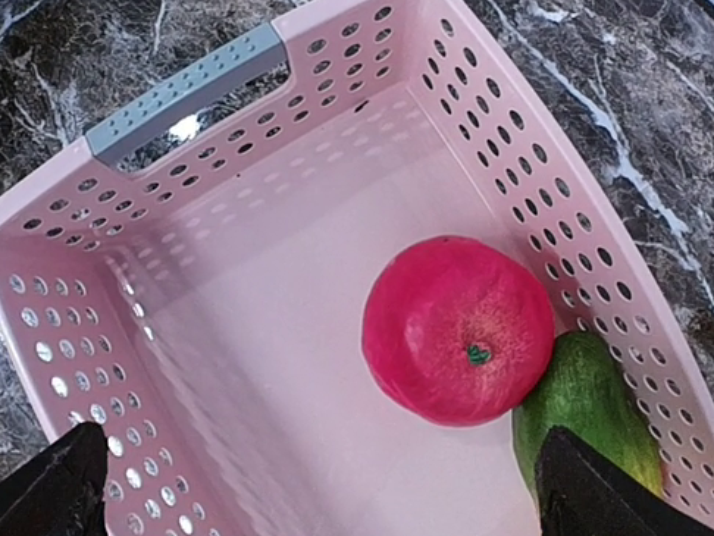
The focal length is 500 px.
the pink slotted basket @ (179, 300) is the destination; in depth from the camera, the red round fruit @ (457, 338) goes farther
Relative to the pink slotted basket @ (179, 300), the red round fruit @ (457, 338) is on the right in the image.
